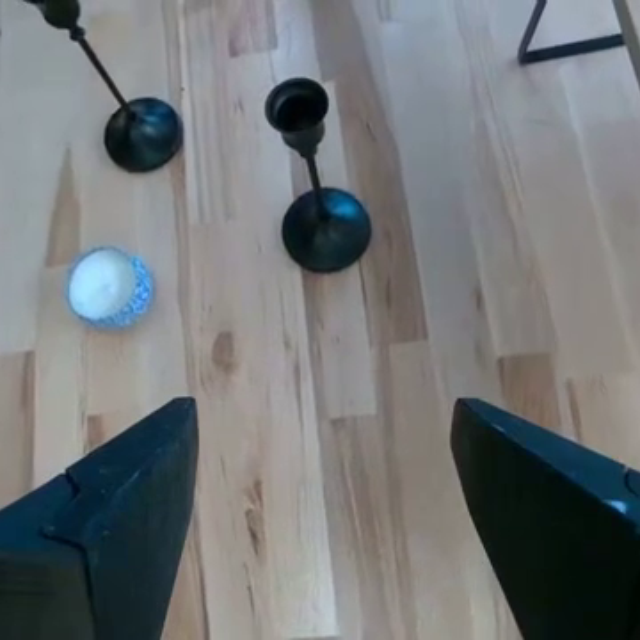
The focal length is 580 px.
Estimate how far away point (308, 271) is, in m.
0.449
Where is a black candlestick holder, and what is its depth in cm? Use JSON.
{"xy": [328, 228], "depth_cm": 43.4}
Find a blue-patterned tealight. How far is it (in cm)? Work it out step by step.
Pixel: (111, 276)
Endpoints: (66, 288), (152, 288)
Apparent size = 152 - 66 = 86 px
Physical size ≈ 6.5 cm
Depth = focal length * physical size / apparent size = 580 * 6.5 / 86 = 43.8 cm
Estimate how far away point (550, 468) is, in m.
0.075
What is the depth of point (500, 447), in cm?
8.7
